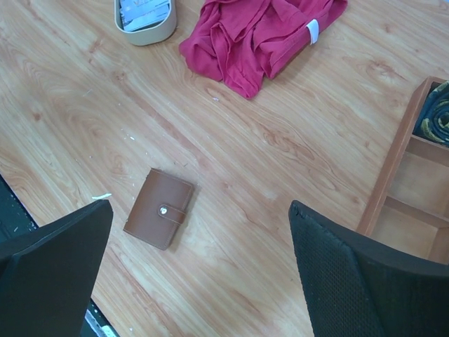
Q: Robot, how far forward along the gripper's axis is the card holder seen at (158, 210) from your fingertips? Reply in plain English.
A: The remaining forward travel before the fingers are even with the card holder seen at (158, 210) is 0.153 m.
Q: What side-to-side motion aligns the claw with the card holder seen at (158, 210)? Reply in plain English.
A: The horizontal offset in the image from the tool tip to the card holder seen at (158, 210) is 0.067 m left.
